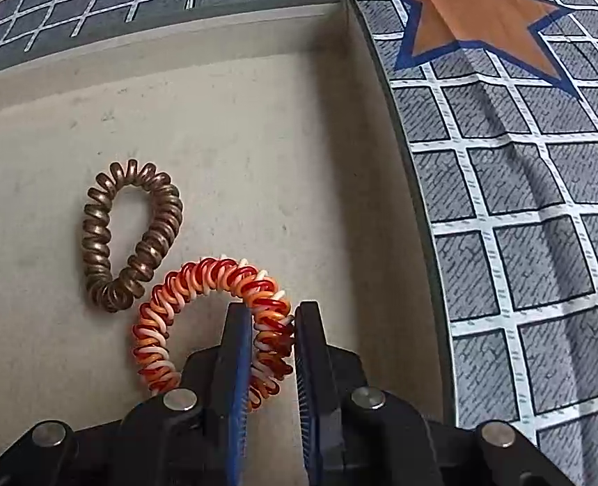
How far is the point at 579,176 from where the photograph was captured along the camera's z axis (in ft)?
0.55

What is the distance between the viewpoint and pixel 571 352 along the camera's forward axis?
0.445ft

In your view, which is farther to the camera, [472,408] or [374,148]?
[374,148]

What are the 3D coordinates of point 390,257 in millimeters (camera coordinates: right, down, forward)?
(32, 6, 149)

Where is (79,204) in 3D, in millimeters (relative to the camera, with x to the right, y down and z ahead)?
(-99, -16, 176)

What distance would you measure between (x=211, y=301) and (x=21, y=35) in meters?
0.28

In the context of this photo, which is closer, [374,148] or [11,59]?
[374,148]

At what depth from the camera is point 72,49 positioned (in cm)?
18.9

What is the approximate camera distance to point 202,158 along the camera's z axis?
182 millimetres

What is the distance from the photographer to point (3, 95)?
0.674 ft

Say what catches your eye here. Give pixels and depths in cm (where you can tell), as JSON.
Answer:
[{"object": "orange coil hair tie", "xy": [205, 319]}, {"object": "brown coil hair tie", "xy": [131, 232]}, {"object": "bench", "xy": [594, 222], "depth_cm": 15.4}]

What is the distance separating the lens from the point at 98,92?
0.21 metres

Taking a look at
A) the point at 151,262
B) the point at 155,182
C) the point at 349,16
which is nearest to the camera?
the point at 151,262

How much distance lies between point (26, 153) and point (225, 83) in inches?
4.57

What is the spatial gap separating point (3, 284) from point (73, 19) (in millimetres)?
217

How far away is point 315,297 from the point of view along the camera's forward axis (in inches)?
5.95

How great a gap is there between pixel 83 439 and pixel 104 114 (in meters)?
0.18

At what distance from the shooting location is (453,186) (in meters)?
0.17
